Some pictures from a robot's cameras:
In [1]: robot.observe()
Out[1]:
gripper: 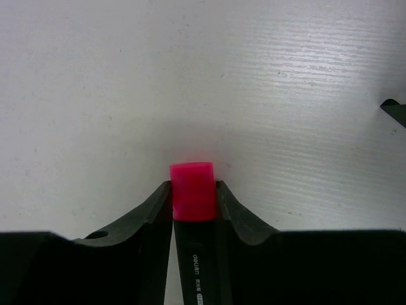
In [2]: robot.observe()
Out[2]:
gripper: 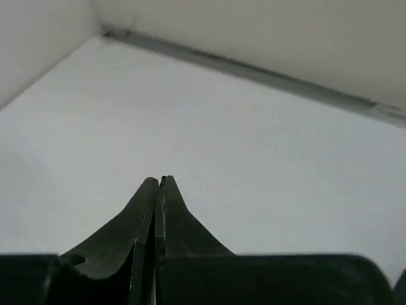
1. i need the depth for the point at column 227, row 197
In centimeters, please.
55.4 cm
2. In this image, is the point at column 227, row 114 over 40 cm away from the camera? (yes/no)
yes
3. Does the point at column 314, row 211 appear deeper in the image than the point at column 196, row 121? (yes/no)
no
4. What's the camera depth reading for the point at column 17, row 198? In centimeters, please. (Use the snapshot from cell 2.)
59.9 cm
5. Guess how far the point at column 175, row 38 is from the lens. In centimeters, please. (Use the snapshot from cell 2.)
75.3 cm
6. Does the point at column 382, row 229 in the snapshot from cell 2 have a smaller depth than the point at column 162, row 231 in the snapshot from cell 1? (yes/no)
no
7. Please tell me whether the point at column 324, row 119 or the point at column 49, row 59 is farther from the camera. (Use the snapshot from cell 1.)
the point at column 49, row 59
